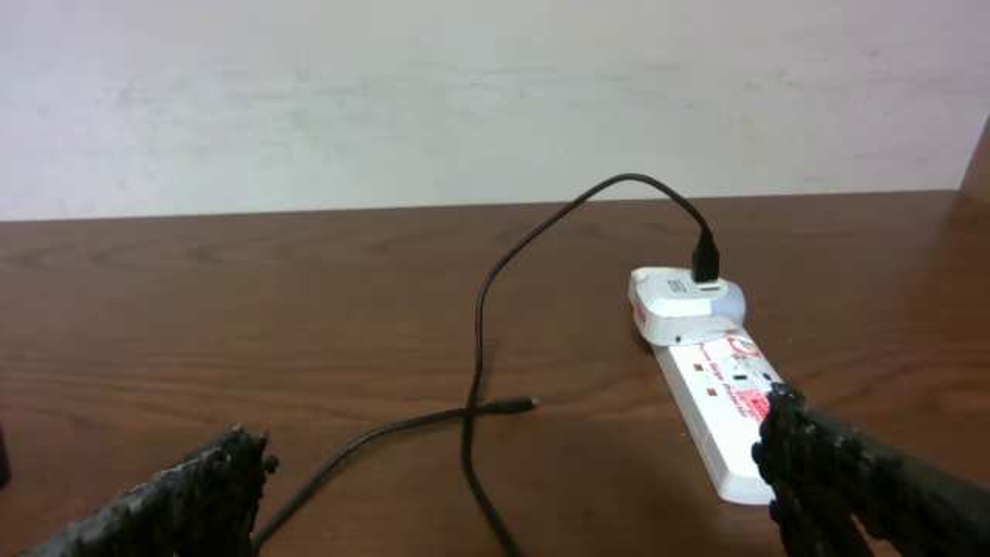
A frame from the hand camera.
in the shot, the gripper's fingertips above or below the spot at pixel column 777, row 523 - Above.
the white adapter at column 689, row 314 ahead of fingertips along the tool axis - 21.3 cm.
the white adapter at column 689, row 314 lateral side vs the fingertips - Right.
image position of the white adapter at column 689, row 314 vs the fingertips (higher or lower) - Higher.
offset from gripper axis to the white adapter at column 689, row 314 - Right 12.7 cm; down 8.5 cm.
